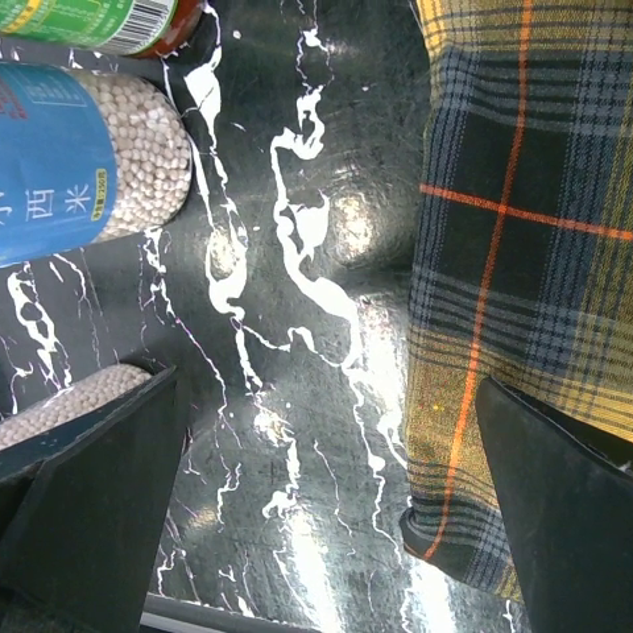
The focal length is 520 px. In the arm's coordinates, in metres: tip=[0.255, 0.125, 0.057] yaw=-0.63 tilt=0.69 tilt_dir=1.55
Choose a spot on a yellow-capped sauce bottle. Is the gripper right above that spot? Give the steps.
Yellow-capped sauce bottle: pixel (119, 27)
Spot straight below the gripper: (383, 338)
Error right in the image ≈ -0.070 m
Error up in the image ≈ 0.101 m
Image right, in the arm's axes = (cos(yaw), sin(yaw)) = (cos(-0.63), sin(-0.63)) = (0.808, -0.589)
Image up, in the arm's axes = (-sin(yaw), cos(yaw)) = (0.589, 0.808)
Move = error right * image right + error up * image up = -0.070 * (0.808, -0.589) + 0.101 * (0.589, 0.808) = (0.003, 0.123) m
Target = tip + move = (0.255, 0.125) + (0.003, 0.123) = (0.258, 0.248) m
Distance to move = sqrt(0.003^2 + 0.123^2) = 0.123 m
Lined up (within 0.02 m)? 0.123 >= 0.02, so no
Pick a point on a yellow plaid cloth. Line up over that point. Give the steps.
Yellow plaid cloth: pixel (582, 267)
Spot straight below the gripper: (383, 338)
Error right in the image ≈ 0.062 m
Error up in the image ≈ 0.038 m
Image right, in the arm's axes = (cos(yaw), sin(yaw)) = (cos(-0.63), sin(-0.63)) = (0.808, -0.589)
Image up, in the arm's axes = (-sin(yaw), cos(yaw)) = (0.589, 0.808)
Move = error right * image right + error up * image up = 0.062 * (0.808, -0.589) + 0.038 * (0.589, 0.808) = (0.072, -0.006) m
Target = tip + move = (0.255, 0.125) + (0.072, -0.006) = (0.327, 0.119) m
Distance to move = sqrt(0.072^2 + (-0.006)^2) = 0.072 m
Already lined up (within 0.02 m)? 0.072 >= 0.02, so no
